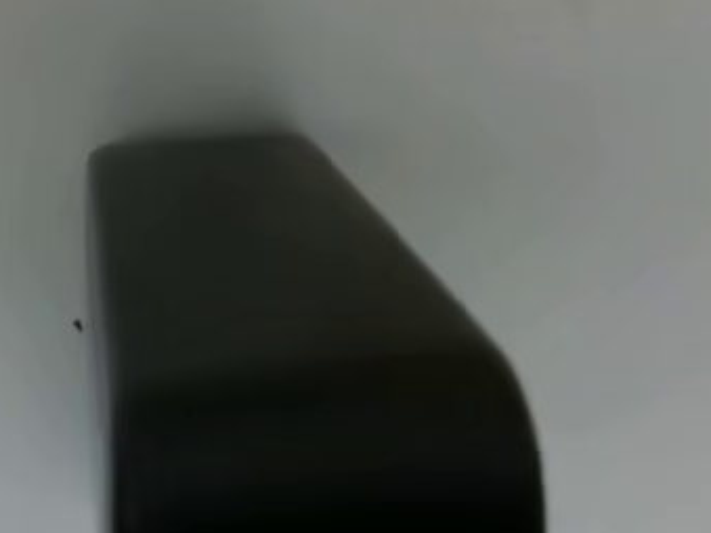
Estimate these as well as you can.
Q: Given 0.29 m, is pixel x=177, y=196 nearer the camera than that? Answer yes or no.
A: Yes
Q: Given 0.1 m, is pixel x=11, y=515 nearer the camera than that? Answer yes or no.
A: No
Q: Given 0.2 m, is pixel x=414, y=347 nearer the camera than that? Answer yes or no.
A: Yes
Q: Given 0.1 m, is pixel x=619, y=185 nearer the camera than that? Answer yes or no.
A: No
Q: Given 0.3 m, is pixel x=477, y=91 nearer the camera than that? Answer yes or no.
A: Yes
Q: Given 0.1 m, is pixel x=472, y=74 nearer the camera than that? Answer yes or no.
A: No
Q: how far away is pixel x=353, y=353 from the camera in this shot
Answer in metres.
A: Approximately 0.104 m
